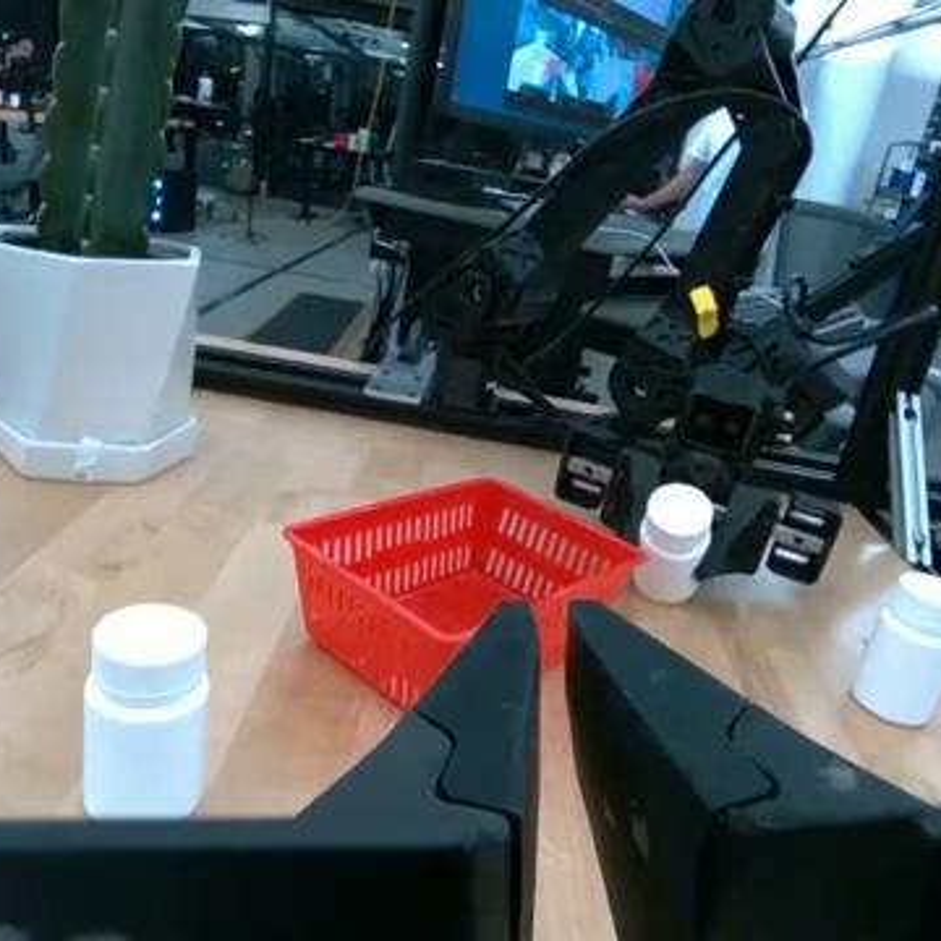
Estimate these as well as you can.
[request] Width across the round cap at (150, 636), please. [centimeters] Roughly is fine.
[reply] Approximately 3cm.
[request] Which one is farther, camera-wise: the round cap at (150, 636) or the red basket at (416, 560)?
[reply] The red basket, it's more distant.
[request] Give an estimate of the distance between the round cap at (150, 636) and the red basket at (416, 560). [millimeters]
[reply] Straight line: 204mm.
